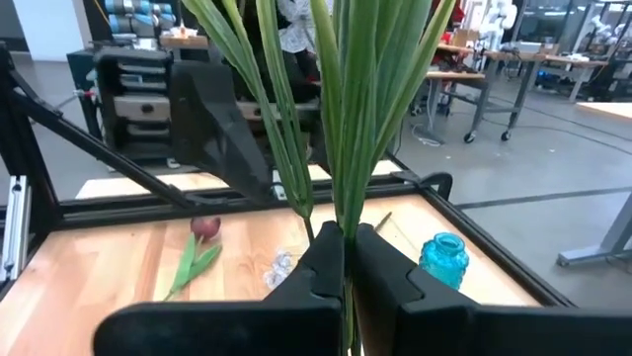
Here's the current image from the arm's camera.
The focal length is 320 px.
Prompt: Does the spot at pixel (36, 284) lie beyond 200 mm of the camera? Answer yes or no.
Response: yes

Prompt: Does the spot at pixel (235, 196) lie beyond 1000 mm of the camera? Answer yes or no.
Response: no

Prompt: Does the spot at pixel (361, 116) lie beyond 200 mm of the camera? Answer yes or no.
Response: no

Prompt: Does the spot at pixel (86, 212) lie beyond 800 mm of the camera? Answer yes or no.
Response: no

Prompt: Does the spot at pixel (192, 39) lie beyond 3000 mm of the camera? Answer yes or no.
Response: no

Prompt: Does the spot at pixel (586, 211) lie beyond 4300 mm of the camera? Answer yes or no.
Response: no

